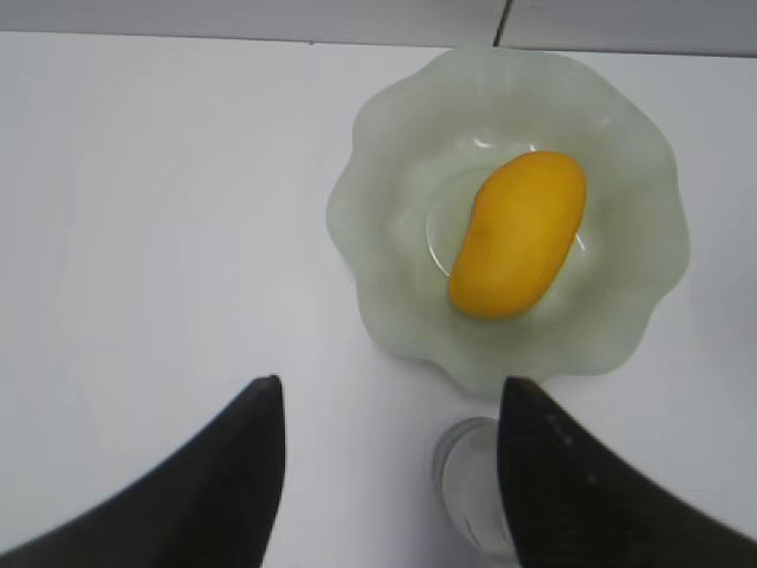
[INFO] the mango maximum length (centimeters): 11.2
[INFO] width of the mango in scene (centimeters): 6.1
[INFO] the mango distance to camera (centimeters): 33.9
